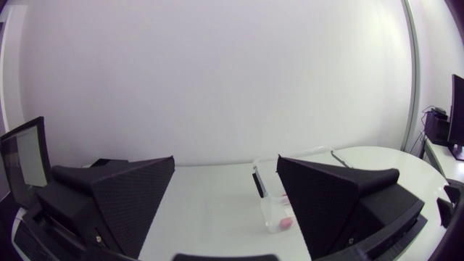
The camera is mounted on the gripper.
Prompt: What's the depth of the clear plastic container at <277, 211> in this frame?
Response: 33.9 cm.

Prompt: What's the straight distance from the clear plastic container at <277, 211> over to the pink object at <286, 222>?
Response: 8.7 cm.

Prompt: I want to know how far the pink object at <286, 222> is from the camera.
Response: 37.1 cm.

